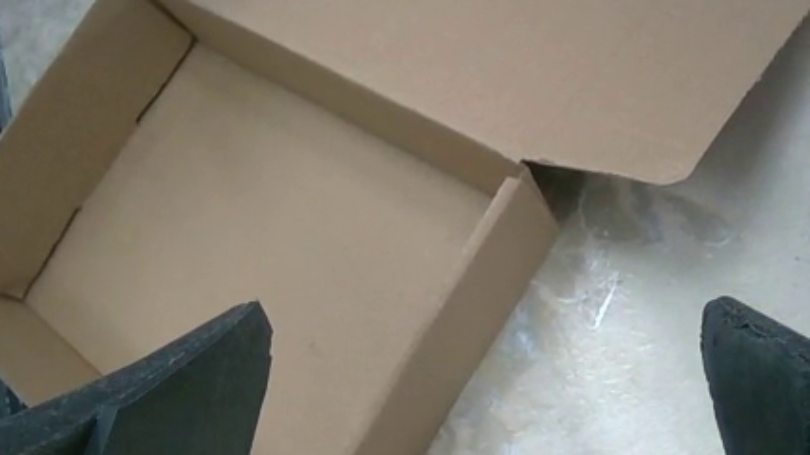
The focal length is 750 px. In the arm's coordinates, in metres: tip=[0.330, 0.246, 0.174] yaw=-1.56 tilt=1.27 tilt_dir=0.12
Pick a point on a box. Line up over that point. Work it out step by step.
Box: at (382, 8)
Spot straight below the gripper: (614, 412)
Error right in the picture ≈ -0.085 m
Error up in the picture ≈ 0.175 m
Picture right, in the arm's axes = (cos(yaw), sin(yaw)) = (cos(-1.56), sin(-1.56)) = (0.011, -1.000)
Picture up, in the arm's axes = (-sin(yaw), cos(yaw)) = (1.000, 0.011)
Move = error right * picture right + error up * picture up = -0.085 * (0.011, -1.000) + 0.175 * (1.000, 0.011) = (0.174, 0.087) m
Goal = tip + move = (0.330, 0.246) + (0.174, 0.087) = (0.504, 0.333) m
Length of the move = sqrt(0.174^2 + 0.087^2) = 0.195 m
Lined up to begin with (within 0.02 m)? 0.195 >= 0.02, so no
